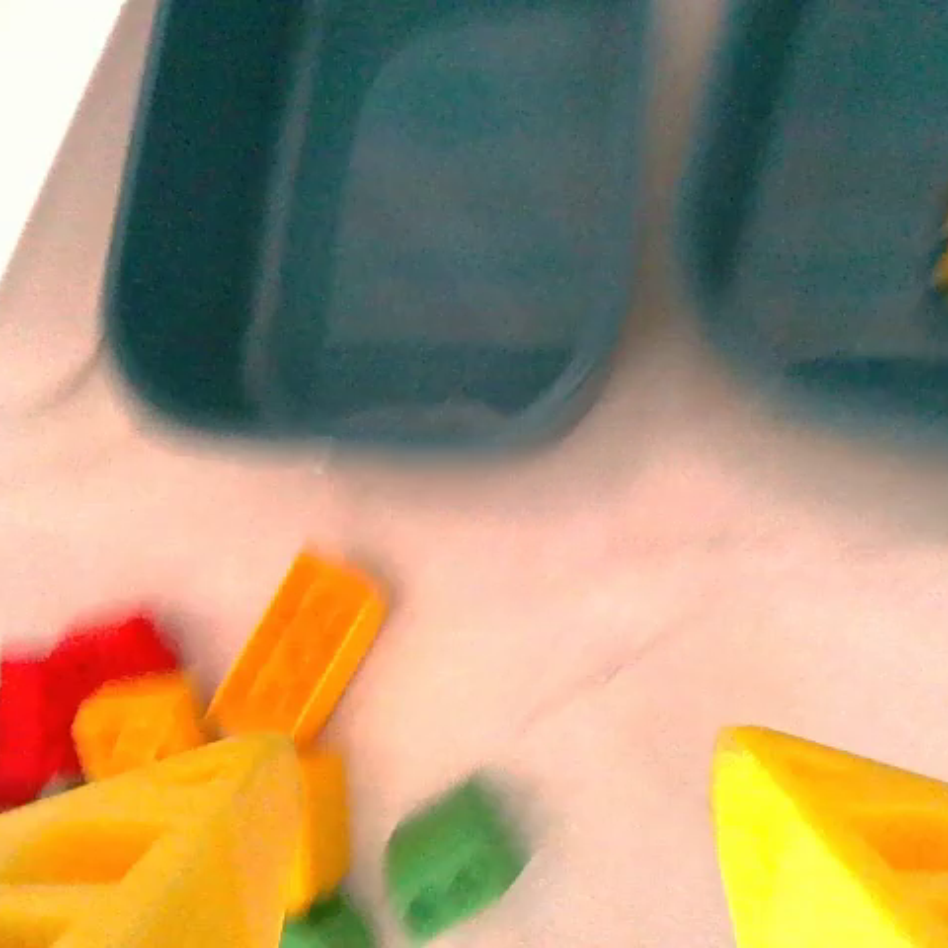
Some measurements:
Operator: Would the left-right distance between the yellow-orange brick seen at (322, 848) and the yellow brick seen at (137, 721) start shrinking if the yellow-orange brick seen at (322, 848) rolled toward the left of the picture?
Robot: yes
Operator: Tracing a straight line with your finger from the yellow brick seen at (137, 721) toward the green brick seen at (453, 854), do you move left or right?
Robot: right
Operator: To get the yellow-orange brick seen at (322, 848) centred in the shot as soon as possible, should the camera turn right or left?
Robot: left
